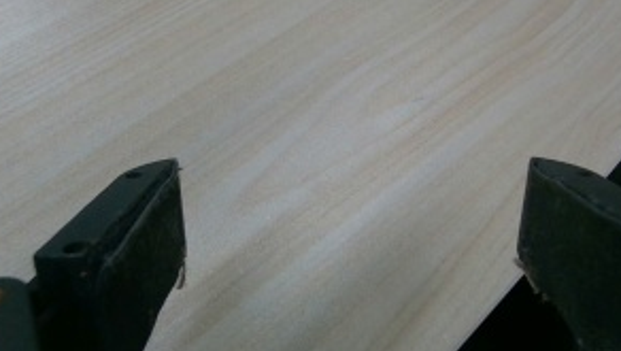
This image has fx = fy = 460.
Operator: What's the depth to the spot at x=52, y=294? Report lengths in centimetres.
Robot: 6.6
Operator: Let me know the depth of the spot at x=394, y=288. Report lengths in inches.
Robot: 4.9
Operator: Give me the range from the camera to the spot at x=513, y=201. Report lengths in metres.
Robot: 0.139
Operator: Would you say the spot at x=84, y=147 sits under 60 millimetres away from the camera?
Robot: No.
